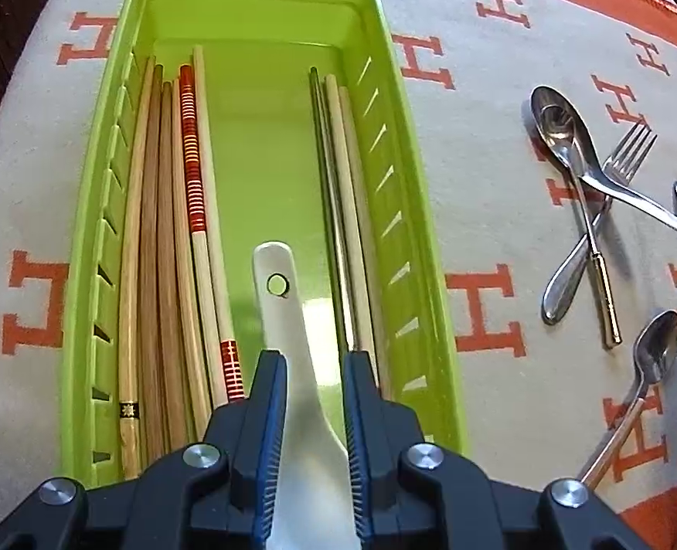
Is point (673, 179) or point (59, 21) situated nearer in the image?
point (59, 21)

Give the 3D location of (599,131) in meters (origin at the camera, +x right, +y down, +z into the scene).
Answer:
(0.175, -0.091, 0.272)

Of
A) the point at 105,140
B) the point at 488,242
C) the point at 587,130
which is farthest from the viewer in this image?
the point at 587,130

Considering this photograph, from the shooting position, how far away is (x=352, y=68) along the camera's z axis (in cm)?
22.1

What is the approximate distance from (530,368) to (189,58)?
223 millimetres

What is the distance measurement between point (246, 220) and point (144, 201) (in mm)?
43

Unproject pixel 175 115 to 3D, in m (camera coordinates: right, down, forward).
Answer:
(-0.074, -0.072, 0.198)

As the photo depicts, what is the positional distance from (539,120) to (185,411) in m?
0.24

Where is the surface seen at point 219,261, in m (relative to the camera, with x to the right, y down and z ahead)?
(-0.046, -0.005, 0.178)

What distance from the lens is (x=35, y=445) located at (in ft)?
0.47

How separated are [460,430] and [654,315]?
175 millimetres

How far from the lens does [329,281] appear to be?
19.1 centimetres

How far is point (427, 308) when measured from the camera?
0.511 feet

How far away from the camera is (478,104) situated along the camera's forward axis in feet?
0.82

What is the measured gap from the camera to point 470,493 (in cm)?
7.2

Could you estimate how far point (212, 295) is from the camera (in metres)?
0.17

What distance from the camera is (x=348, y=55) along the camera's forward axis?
22.6 cm

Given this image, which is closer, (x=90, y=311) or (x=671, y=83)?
(x=90, y=311)

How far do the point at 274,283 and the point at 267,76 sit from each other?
0.13 metres

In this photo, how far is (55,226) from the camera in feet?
0.57

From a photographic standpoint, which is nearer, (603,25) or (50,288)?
(50,288)

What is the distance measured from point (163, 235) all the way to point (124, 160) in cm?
3.7

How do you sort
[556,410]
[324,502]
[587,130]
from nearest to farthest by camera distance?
[324,502]
[556,410]
[587,130]
